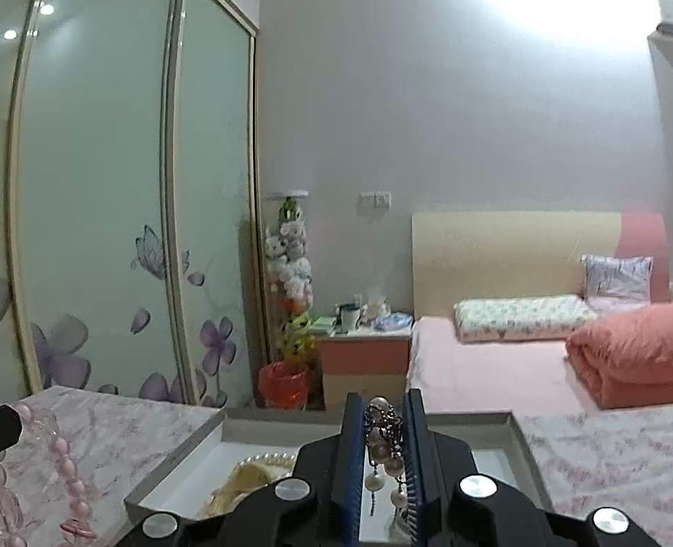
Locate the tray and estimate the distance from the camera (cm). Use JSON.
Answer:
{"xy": [175, 465], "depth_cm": 36.3}

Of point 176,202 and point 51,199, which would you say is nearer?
point 51,199

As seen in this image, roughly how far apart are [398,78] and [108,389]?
2.083 m

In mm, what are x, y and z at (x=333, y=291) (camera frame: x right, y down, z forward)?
(-16, 97, 2419)

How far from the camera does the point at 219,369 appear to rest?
1.961 metres

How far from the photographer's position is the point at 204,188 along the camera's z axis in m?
1.910

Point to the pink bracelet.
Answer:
[49, 493]

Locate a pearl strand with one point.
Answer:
(266, 459)

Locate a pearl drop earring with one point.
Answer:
(385,458)

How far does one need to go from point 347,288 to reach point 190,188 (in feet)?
3.399

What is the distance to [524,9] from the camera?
2.039 metres

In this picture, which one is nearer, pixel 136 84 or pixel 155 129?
pixel 136 84

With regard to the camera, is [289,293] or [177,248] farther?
[289,293]

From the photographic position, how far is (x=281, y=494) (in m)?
0.076

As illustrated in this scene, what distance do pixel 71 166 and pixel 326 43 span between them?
174.8cm

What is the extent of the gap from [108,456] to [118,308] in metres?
1.053

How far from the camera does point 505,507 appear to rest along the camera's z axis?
6.5 cm

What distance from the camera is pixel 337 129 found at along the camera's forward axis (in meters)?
2.347

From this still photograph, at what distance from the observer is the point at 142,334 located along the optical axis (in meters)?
1.465

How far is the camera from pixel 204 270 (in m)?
1.902

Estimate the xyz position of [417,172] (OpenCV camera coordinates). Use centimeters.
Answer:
(43.1, -54.9, 227.0)
